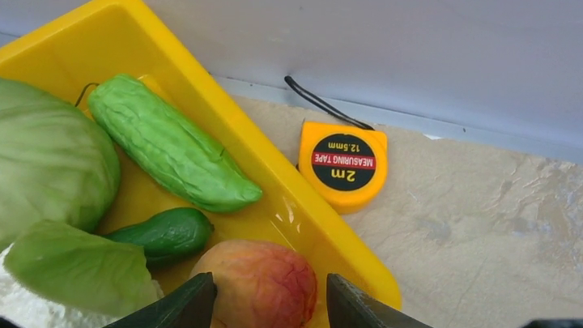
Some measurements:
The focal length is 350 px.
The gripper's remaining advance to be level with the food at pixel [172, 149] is 0.079m.
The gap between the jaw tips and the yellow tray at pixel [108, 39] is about 0.184m.
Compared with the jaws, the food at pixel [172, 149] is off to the left.
